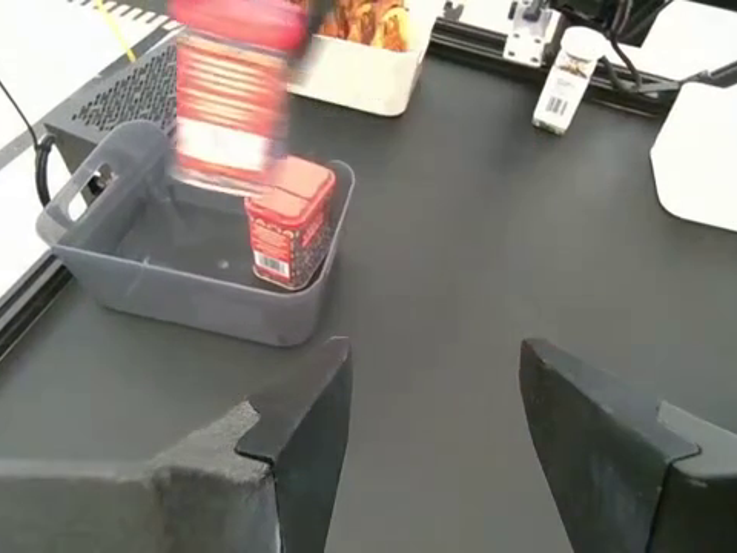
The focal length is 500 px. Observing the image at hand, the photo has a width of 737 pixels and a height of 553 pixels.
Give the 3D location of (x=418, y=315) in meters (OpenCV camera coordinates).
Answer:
(0.042, 0.033, 0.413)

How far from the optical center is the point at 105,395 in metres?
0.350

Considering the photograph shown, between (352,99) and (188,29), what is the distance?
0.369 m

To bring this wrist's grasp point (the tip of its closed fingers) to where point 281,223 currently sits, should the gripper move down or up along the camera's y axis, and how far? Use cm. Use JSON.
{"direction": "up", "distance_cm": 5.7}

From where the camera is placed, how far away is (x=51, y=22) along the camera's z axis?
218.6 centimetres

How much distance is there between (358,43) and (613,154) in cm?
32.0

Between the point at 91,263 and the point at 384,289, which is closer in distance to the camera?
the point at 91,263

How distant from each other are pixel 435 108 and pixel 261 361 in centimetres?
38.2

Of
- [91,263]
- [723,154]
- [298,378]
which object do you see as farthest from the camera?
[723,154]

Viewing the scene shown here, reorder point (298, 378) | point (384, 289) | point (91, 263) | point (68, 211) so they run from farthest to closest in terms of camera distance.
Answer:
point (384, 289)
point (68, 211)
point (91, 263)
point (298, 378)

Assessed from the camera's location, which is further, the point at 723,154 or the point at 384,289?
the point at 723,154

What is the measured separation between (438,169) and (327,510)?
47.5cm

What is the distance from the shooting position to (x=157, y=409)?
34.8 centimetres

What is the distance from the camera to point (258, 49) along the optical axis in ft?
0.691

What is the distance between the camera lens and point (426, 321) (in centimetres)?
41.0

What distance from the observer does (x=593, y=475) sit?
0.241 feet

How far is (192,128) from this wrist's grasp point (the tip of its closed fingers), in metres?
0.183

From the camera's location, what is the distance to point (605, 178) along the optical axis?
0.545 meters

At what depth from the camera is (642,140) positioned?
59.7 centimetres

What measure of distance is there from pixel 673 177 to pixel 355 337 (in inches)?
15.26

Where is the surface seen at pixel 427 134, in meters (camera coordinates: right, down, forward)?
(0.068, -0.161, 0.565)

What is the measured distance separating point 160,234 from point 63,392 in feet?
0.499

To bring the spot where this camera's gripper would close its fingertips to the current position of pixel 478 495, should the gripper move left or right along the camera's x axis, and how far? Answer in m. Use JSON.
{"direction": "right", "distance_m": 0.059}

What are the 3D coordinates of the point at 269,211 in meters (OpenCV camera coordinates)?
(-0.070, -0.046, 0.357)

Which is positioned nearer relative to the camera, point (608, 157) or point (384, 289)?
point (384, 289)

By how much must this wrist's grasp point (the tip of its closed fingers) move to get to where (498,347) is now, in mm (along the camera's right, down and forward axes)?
(91, 38, 291)

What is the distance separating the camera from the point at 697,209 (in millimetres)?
509
